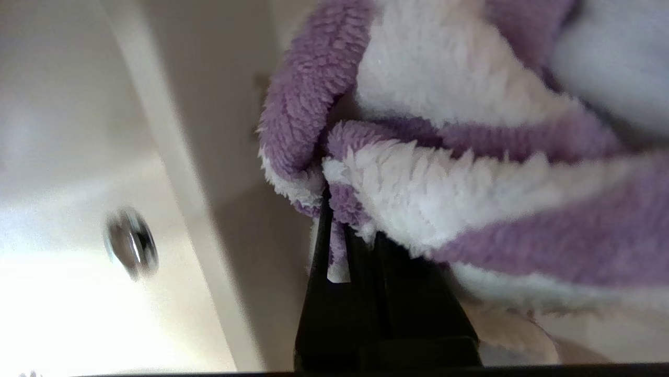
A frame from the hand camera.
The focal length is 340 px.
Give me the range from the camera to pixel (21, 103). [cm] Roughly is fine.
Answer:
22 cm
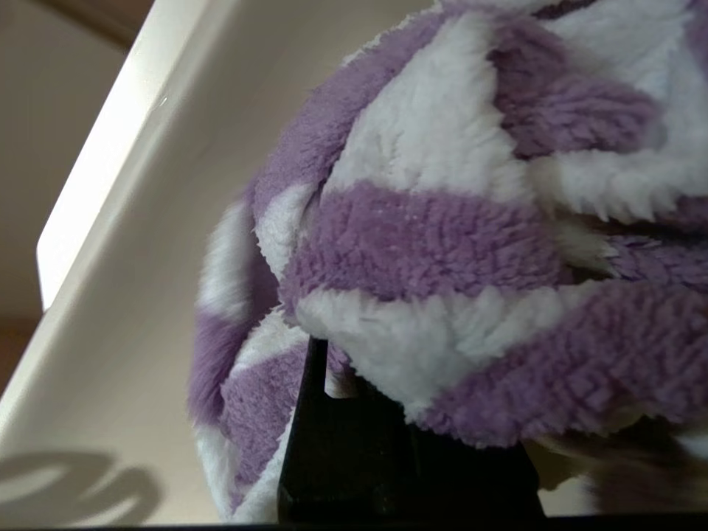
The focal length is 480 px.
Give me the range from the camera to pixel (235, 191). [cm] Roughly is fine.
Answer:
14 cm
